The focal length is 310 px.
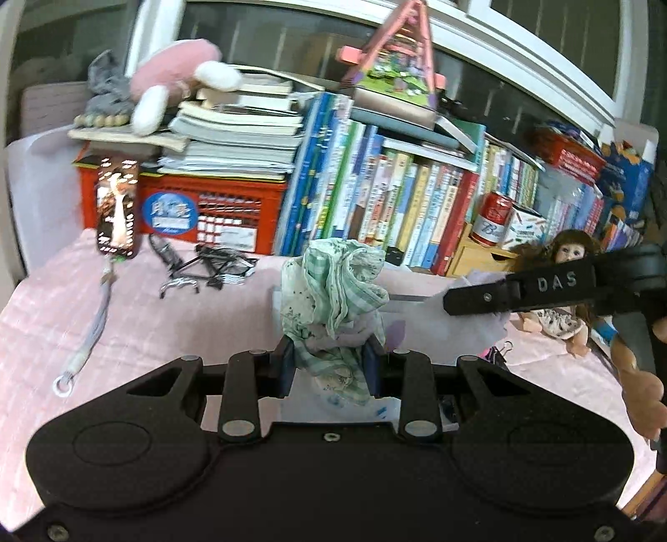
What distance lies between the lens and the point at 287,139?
43.7cm

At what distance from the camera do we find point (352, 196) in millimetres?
556

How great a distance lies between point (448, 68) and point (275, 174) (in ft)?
1.840

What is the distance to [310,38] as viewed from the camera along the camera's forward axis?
62.1cm

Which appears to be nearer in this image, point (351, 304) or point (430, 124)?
point (351, 304)

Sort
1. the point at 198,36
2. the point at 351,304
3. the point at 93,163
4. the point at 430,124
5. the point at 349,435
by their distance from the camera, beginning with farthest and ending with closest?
the point at 198,36 > the point at 430,124 > the point at 93,163 > the point at 351,304 > the point at 349,435

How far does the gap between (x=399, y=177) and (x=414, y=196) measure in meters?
0.060

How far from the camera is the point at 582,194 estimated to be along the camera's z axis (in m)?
0.620

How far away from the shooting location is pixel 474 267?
638mm

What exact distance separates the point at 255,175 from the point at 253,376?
405mm

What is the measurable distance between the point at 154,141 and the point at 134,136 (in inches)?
1.44

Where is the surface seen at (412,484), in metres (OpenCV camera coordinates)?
(0.014, 0.039, 0.043)

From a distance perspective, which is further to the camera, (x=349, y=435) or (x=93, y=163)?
(x=93, y=163)

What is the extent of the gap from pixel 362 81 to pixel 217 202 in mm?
343

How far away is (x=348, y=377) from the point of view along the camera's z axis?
13.1 centimetres

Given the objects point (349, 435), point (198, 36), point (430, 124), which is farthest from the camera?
point (198, 36)

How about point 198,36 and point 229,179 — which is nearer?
point 229,179

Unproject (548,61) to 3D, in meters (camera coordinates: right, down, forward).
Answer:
(0.578, -0.534, 0.543)

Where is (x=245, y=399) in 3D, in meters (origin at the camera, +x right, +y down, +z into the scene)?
(-0.022, 0.034, 0.071)

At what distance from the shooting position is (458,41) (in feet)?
1.832

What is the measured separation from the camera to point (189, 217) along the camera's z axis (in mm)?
481

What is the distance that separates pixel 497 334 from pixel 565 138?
70.9cm

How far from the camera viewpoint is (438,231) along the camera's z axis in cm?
62.7
